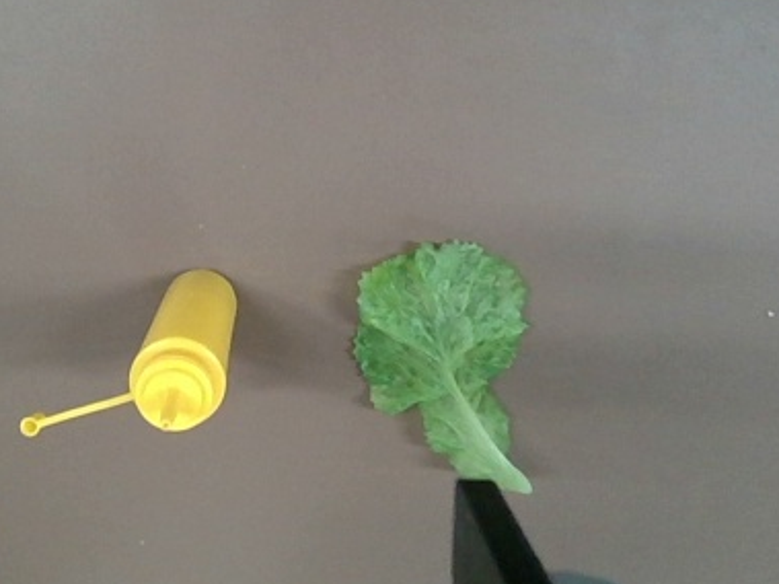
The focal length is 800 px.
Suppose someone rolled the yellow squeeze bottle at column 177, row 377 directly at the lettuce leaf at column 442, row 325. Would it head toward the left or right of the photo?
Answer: right
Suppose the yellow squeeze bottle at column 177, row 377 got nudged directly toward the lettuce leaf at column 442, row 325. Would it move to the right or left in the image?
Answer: right
